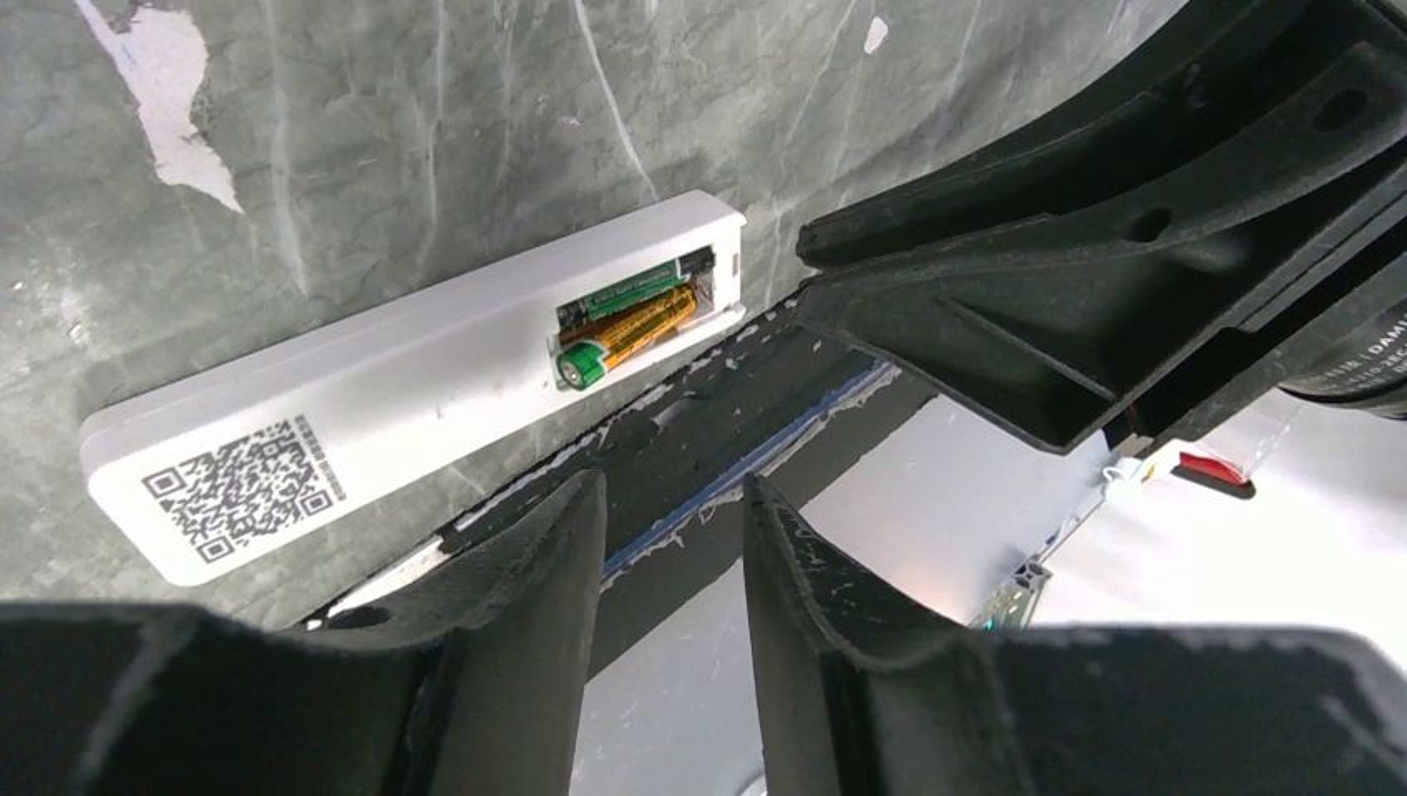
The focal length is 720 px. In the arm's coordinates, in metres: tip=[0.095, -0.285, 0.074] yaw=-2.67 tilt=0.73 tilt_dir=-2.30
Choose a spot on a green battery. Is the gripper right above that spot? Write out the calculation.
Green battery: at (593, 355)
Spot straight below the gripper: (562, 389)
Error right in the image ~ 0.006 m
Error up in the image ~ 0.010 m
Image right, in the arm's axes = (cos(yaw), sin(yaw)) = (cos(-2.67), sin(-2.67)) = (-0.891, -0.454)
Image up, in the arm's axes = (-sin(yaw), cos(yaw)) = (0.454, -0.891)
Move = error right * image right + error up * image up = 0.006 * (-0.891, -0.454) + 0.010 * (0.454, -0.891) = (-0.001, -0.012) m
Goal = tip + move = (0.095, -0.285) + (-0.001, -0.012) = (0.094, -0.297) m
Length of the move = sqrt((-0.001)**2 + (-0.012)**2) = 0.012 m
Lined up (within 0.02 m)? 0.012 < 0.02, so yes
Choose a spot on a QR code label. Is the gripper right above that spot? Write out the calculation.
QR code label: at (251, 488)
Spot straight below the gripper: (562, 389)
Error right in the image ~ -0.068 m
Error up in the image ~ 0.005 m (measured parallel to the ground, though from here the point appears below the landing spot)
Image right, in the arm's axes = (cos(yaw), sin(yaw)) = (cos(-2.67), sin(-2.67)) = (-0.891, -0.454)
Image up, in the arm's axes = (-sin(yaw), cos(yaw)) = (0.454, -0.891)
Move = error right * image right + error up * image up = -0.068 * (-0.891, -0.454) + 0.005 * (0.454, -0.891) = (0.063, 0.026) m
Goal = tip + move = (0.095, -0.285) + (0.063, 0.026) = (0.158, -0.259) m
Length of the move = sqrt(0.063**2 + 0.026**2) = 0.068 m
Lined up (within 0.02 m)? 0.068 >= 0.02, so no
